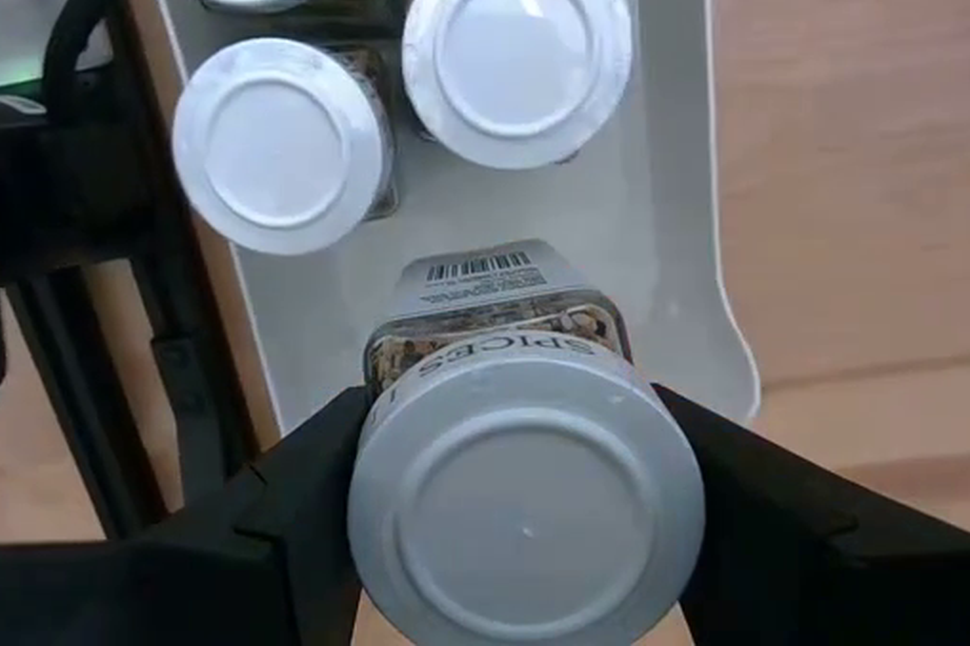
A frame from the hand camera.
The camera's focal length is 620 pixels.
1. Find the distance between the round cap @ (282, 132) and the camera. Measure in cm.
about 13.1 centimeters
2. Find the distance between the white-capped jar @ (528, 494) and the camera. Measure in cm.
about 7.5 centimeters
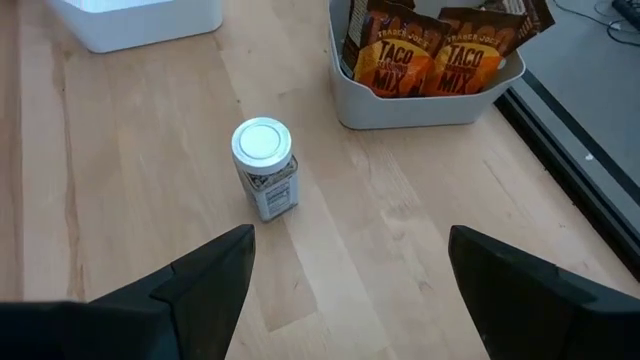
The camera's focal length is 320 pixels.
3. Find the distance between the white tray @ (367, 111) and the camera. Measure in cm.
about 34.1 centimeters
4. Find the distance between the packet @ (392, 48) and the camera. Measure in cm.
about 32.2 centimeters
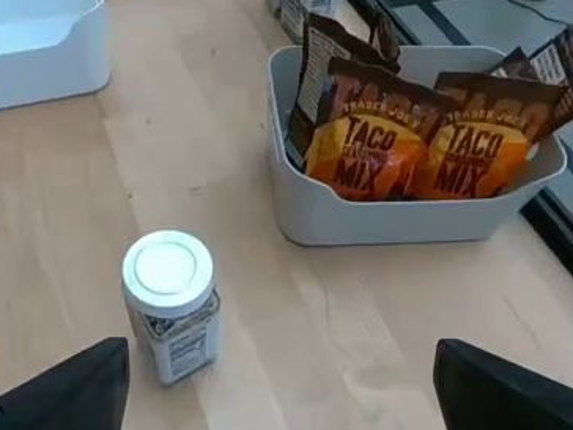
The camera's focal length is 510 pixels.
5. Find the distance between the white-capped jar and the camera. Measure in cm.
about 24.4 centimeters
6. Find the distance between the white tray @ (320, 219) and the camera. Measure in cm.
about 35.3 centimeters
